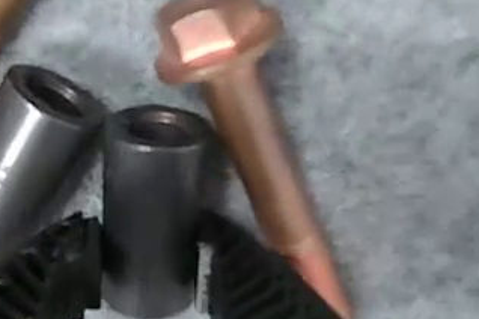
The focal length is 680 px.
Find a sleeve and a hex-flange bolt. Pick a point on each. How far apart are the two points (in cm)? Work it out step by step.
Sleeve: pixel (154, 187), depth ≈ 11.1 cm
Hex-flange bolt: pixel (237, 118), depth ≈ 11.0 cm
Offset across the image ≈ 1.7 cm
Depth offset = 11.1 - 11.0 = 0.1 cm
Distance = √(offset across the image² + depth offset²) = √(1.7² + 0.1²) = 1.7 cm
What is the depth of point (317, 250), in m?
0.123
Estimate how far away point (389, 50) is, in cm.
11.0
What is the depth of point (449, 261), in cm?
12.5
